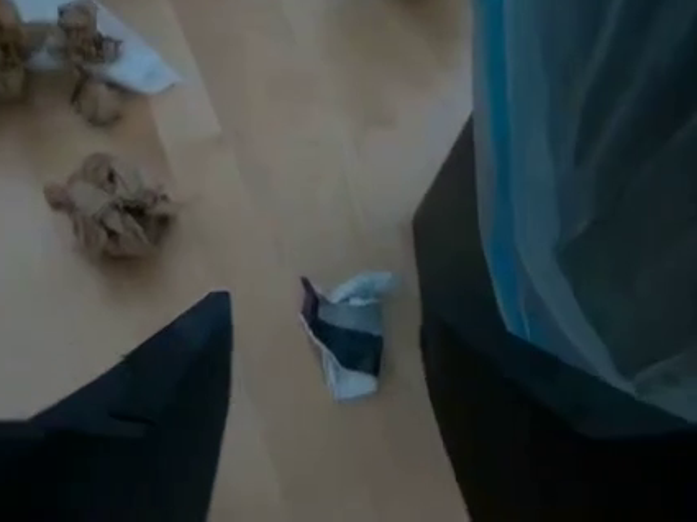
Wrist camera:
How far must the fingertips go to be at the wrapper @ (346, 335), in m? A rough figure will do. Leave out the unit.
0.21
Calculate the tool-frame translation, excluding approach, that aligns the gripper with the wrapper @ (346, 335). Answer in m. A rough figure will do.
right: 0.03 and down: 0.12
